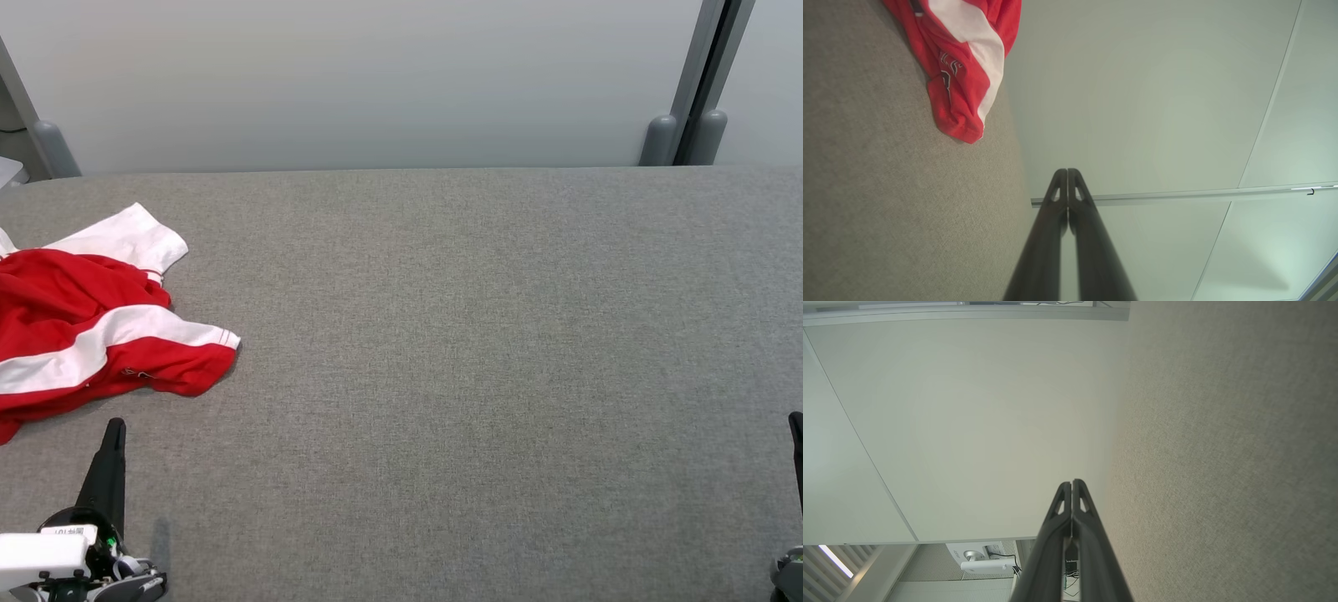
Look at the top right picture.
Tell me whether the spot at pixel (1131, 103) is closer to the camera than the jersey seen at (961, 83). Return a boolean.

False

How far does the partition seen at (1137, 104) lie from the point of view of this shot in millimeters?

Approximately 751 mm

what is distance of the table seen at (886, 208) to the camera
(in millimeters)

Approximately 145 mm

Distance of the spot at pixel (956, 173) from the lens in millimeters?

Approximately 224 mm

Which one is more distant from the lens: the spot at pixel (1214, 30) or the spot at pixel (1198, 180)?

The spot at pixel (1198, 180)

